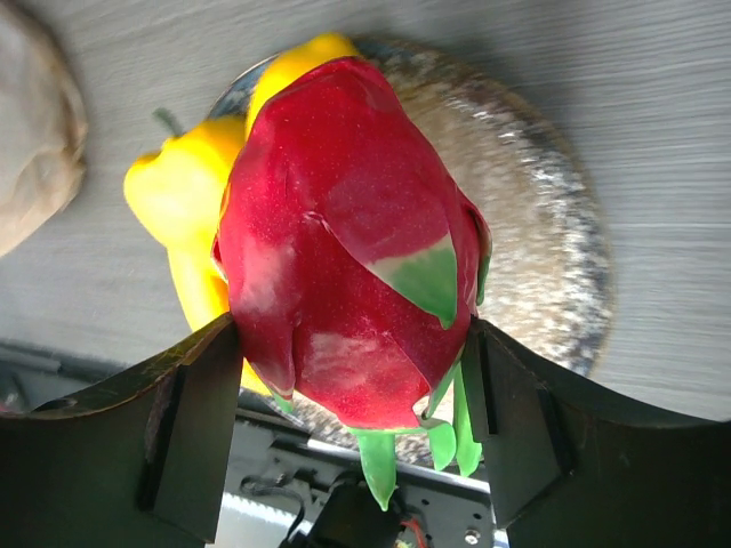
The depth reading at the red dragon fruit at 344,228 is 4in.
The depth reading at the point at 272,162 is 5in.
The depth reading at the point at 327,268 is 5in.
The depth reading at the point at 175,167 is 9in.
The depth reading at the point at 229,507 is 19in.
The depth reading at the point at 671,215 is 8in.
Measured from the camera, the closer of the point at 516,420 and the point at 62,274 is the point at 516,420.
